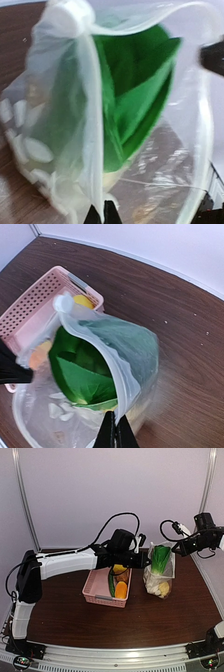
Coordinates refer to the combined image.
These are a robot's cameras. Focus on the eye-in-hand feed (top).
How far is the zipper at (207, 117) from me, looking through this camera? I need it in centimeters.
It's roughly 49.5 cm from the lens.
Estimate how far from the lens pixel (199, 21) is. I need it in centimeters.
I'd say 39.6 cm.
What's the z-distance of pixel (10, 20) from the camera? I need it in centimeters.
The camera is 34.8 cm from pixel (10, 20).
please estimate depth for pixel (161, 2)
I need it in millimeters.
It's roughly 424 mm from the lens.
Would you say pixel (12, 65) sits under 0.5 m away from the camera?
yes
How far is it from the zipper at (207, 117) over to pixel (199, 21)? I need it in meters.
Around 0.263 m, point to point.
